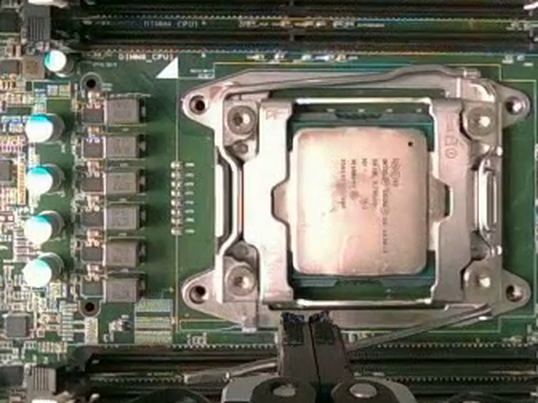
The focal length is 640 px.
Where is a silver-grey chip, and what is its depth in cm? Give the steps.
Position in the image: (361, 207)
Opposite edges: (358, 127), (358, 275)
Size in pixels = 275 - 127 = 148 px
Physical size ≈ 4.3 cm
Distance = focal length * physical size / size in pixels = 640 * 4.3 / 148 = 18.6 cm
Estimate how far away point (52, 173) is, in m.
0.183
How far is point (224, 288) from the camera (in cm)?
18.5
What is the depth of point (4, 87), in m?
0.191
